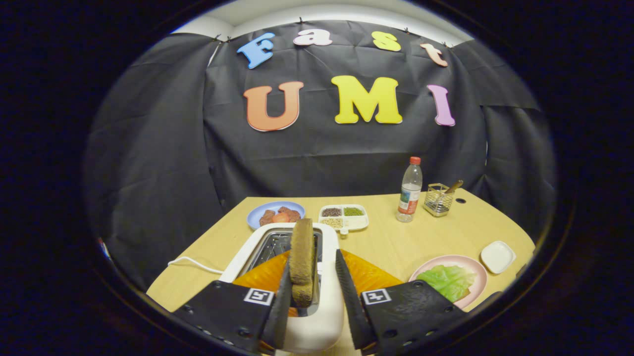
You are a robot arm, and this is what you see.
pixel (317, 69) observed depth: 641 mm
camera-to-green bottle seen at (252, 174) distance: not in view
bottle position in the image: (409, 190)
